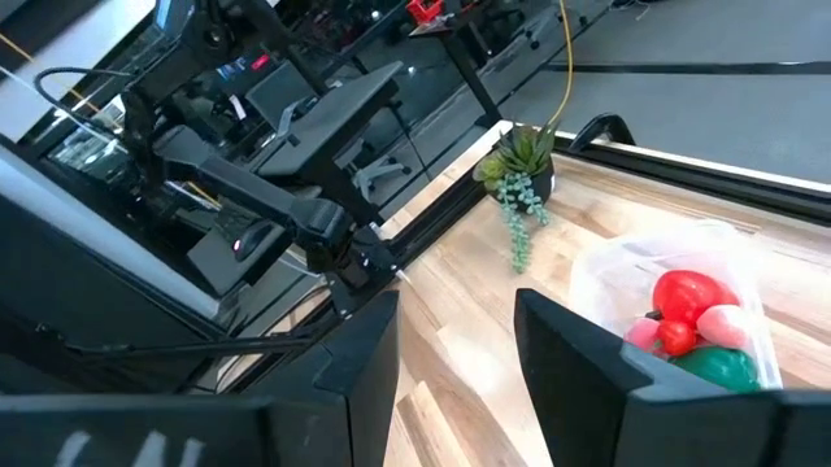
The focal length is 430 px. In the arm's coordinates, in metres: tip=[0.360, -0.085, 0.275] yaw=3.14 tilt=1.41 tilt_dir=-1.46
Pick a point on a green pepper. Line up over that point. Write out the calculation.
Green pepper: pixel (722, 365)
Spot straight below the gripper: below the image
Gap right in the image ≈ 0.070 m
Gap up in the image ≈ 0.111 m
Image right, in the arm's axes = (cos(yaw), sin(yaw)) = (cos(3.14), sin(3.14)) = (-1.000, 0.002)
Image up, in the arm's axes = (-sin(yaw), cos(yaw)) = (-0.002, -1.000)
Move = gap right × image right + gap up × image up = 0.070 × (-1.000, 0.002) + 0.111 × (-0.002, -1.000) = (-0.070, -0.111) m
Goal = tip + move = (0.360, -0.085) + (-0.070, -0.111) = (0.290, -0.196) m
Length of the move = √((-0.070)² + (-0.111)²) = 0.131 m
Lined up before moving (within 0.02 m)? 0.131 ≥ 0.02, so no
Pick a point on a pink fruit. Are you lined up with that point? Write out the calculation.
Pink fruit: pixel (722, 324)
Spot straight below the gripper: below the image
Gap right in the image ≈ 0.084 m
Gap up in the image ≈ 0.130 m
Image right, in the arm's axes = (cos(yaw), sin(yaw)) = (cos(3.14), sin(3.14)) = (-1.000, 0.002)
Image up, in the arm's axes = (-sin(yaw), cos(yaw)) = (-0.002, -1.000)
Move = gap right × image right + gap up × image up = 0.084 × (-1.000, 0.002) + 0.130 × (-0.002, -1.000) = (-0.084, -0.130) m
Goal = tip + move = (0.360, -0.085) + (-0.084, -0.130) = (0.276, -0.215) m
Length of the move = √((-0.084)² + (-0.130)²) = 0.155 m
Lined up (within 0.02 m)? 0.155 ≥ 0.02, so no
